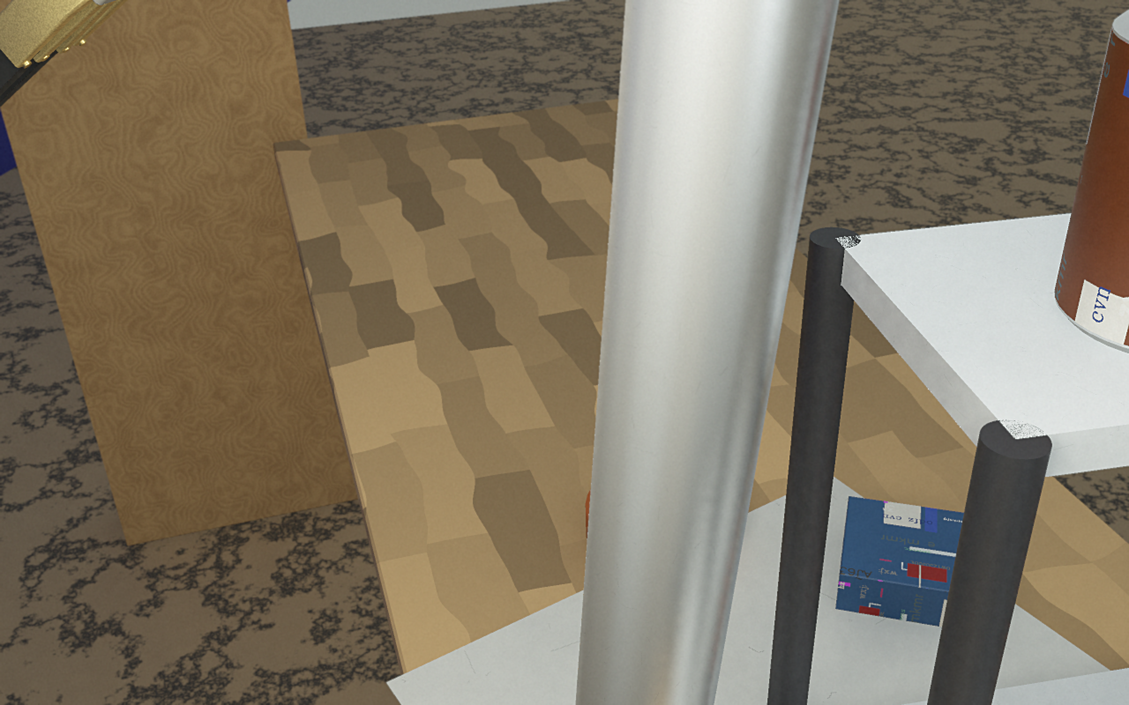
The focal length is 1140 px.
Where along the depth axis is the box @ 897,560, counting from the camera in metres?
0.743

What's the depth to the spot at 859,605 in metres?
0.742

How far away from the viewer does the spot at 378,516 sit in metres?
0.846

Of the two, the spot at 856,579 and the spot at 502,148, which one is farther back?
spot at 502,148

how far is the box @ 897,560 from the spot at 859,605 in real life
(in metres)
0.039

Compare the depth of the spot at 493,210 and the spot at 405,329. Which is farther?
spot at 493,210

